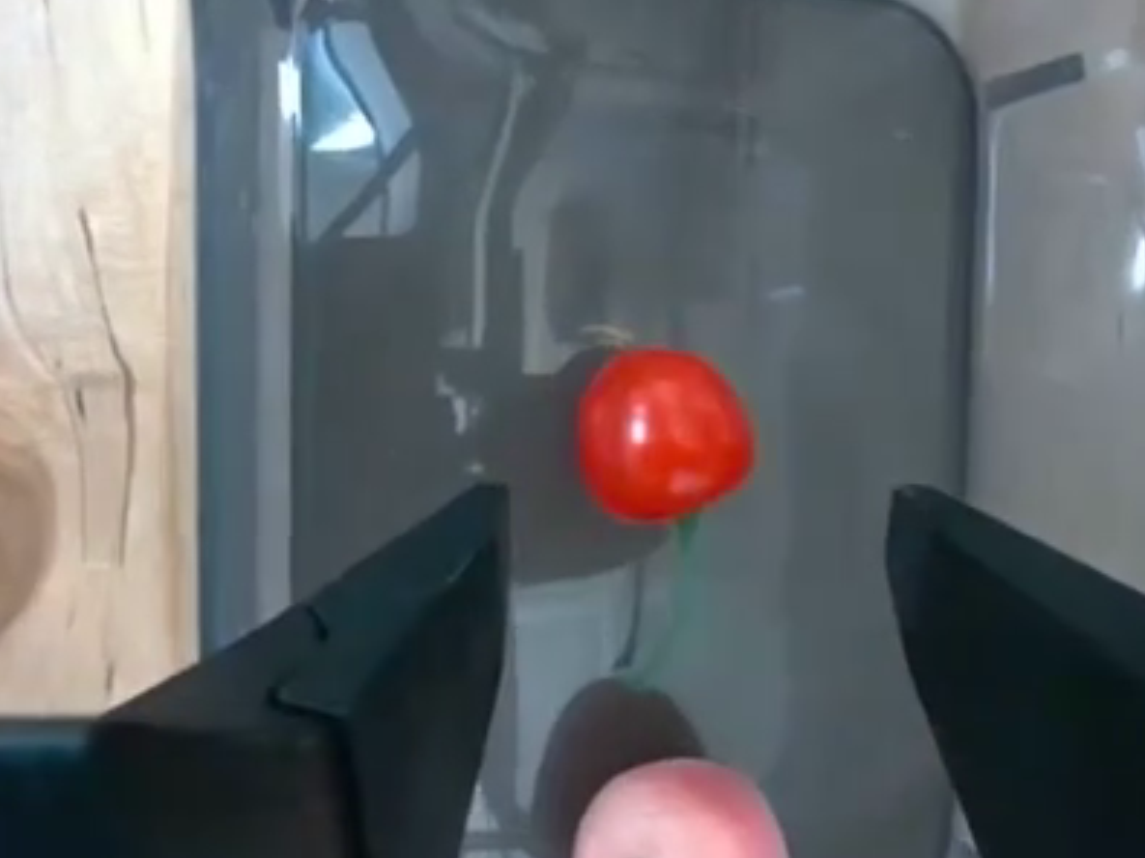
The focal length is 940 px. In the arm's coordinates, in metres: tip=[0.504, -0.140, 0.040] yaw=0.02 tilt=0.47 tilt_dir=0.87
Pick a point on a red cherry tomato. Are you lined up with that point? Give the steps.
Red cherry tomato: pixel (668, 433)
Spot straight below the gripper: (636, 500)
Error right in the image ≈ 0.003 m
Error up in the image ≈ 0.010 m
Image right, in the arm's axes = (cos(yaw), sin(yaw)) = (cos(0.02), sin(0.02)) = (1.000, 0.020)
Image up, in the arm's axes = (-sin(yaw), cos(yaw)) = (-0.020, 1.000)
Move = error right × image right + error up × image up = 0.003 × (1.000, 0.020) + 0.010 × (-0.020, 1.000) = (0.003, 0.010) m
Goal = tip + move = (0.504, -0.140) + (0.003, 0.010) = (0.507, -0.130) m
Length of the move = √(0.003² + 0.010²) = 0.010 m
Lined up (within 0.02 m)? 0.010 < 0.02, so yes
